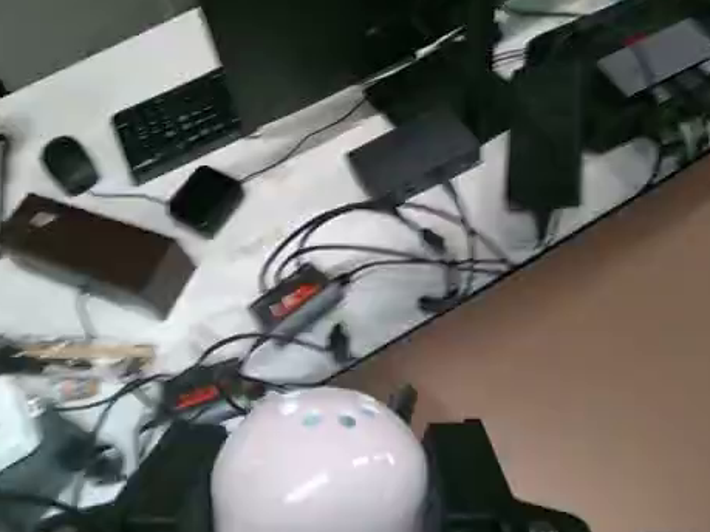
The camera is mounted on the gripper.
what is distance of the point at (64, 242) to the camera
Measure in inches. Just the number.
27.6

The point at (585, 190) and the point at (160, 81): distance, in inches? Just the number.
25.4

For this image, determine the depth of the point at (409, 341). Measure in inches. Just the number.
25.5

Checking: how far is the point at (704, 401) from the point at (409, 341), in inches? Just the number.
11.6

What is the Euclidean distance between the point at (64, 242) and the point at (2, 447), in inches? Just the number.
9.4

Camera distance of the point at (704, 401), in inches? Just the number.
22.6

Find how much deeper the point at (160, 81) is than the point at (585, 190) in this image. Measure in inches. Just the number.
7.6

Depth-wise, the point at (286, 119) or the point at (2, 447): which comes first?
point at (2, 447)

